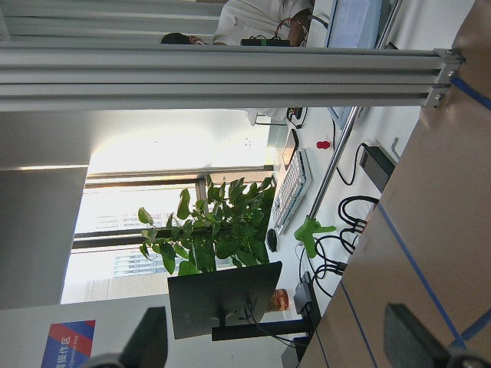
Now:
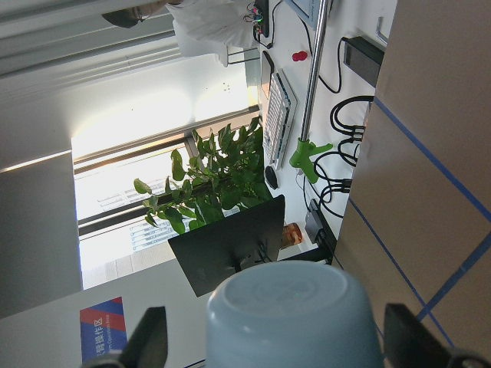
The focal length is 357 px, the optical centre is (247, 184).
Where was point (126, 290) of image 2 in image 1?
[100, 315]
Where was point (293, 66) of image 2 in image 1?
[315, 150]
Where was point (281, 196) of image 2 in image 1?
[279, 263]
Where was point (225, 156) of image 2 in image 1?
[231, 206]
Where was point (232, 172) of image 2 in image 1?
[235, 223]
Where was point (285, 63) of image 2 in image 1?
[308, 145]
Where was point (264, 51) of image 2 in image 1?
[292, 129]
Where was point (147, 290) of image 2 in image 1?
[122, 320]
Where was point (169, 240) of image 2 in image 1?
[168, 278]
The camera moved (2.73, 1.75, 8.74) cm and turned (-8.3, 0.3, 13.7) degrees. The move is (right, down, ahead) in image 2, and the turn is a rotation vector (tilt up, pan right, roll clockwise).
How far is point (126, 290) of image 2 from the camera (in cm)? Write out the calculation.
In image 1: (100, 315)
Lens distortion: small
Without the rotation = (100, 315) rotated by (8.3, -0.3, -13.7) degrees = (132, 289)
Parallax in x = 132 - 126 = 6 px, too small to triangulate
Depth ~ 256.2 cm
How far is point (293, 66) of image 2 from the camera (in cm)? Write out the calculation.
In image 1: (315, 150)
Lens distortion: small
Without the rotation = (315, 150) rotated by (8.3, -0.3, -13.7) degrees = (298, 82)
Parallax in y = 82 - 66 = 16 px
Pixels from centre = 82 - 184 = -102 px
Depth = (focal length * move down - pixels from centre * move ahead) / parallax = (357 * 1.75 - (-102) * 8.74) / 16 = (624.75 - (-891.48)) / 16 = 1516.23 / 16 = 94.8 cm
